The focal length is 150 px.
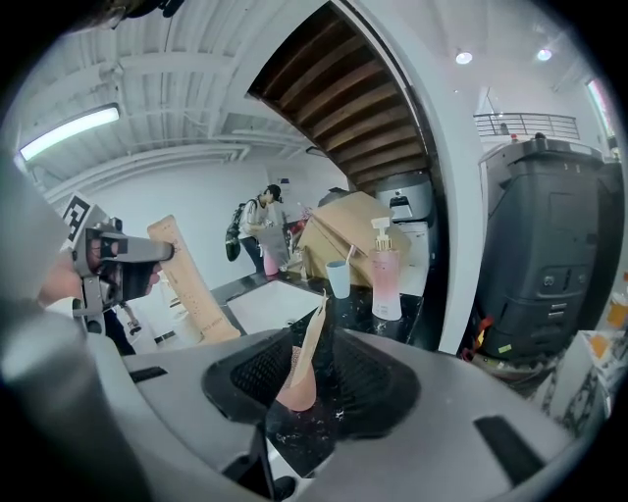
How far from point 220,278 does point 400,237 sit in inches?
101.88

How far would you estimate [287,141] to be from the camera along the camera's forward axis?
2.280m

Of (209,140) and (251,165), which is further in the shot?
(251,165)

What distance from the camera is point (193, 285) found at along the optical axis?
17.5cm

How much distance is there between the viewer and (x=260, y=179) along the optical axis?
261.3cm

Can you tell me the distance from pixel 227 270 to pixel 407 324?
2.634 meters

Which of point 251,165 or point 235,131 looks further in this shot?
point 251,165

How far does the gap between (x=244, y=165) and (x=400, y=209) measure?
8.896 feet

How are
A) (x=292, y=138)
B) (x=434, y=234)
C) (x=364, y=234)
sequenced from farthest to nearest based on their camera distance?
(x=292, y=138) > (x=434, y=234) > (x=364, y=234)

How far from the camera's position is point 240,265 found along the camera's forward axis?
2456mm

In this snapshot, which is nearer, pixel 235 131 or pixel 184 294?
pixel 184 294

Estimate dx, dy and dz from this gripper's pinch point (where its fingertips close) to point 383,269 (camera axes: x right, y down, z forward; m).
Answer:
(0.164, -0.017, 0.216)

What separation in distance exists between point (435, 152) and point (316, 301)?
2538 millimetres

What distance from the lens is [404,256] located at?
2.432ft

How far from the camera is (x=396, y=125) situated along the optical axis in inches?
51.91

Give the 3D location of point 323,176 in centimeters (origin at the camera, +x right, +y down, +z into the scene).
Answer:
(22.2, -202.6, 363.6)

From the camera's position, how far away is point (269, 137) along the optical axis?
2017 mm

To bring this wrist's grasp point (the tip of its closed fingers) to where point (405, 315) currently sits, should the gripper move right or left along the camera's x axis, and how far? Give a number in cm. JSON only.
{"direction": "right", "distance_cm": 25.3}

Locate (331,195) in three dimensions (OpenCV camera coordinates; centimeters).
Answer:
(18.9, -67.6, 164.5)

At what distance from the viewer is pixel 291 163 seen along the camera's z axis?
119.08 inches

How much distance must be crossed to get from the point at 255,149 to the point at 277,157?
0.491m

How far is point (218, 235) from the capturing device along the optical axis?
86.42 inches

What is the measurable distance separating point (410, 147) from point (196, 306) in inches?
96.55

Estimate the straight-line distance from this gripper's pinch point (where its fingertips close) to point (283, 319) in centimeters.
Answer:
62.0

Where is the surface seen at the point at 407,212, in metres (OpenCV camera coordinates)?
(0.831, -0.373, 1.175)

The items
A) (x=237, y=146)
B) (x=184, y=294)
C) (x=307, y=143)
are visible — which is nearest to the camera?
(x=184, y=294)

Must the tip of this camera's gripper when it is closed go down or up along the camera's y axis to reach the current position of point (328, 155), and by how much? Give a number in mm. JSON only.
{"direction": "up", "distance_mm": 1527}
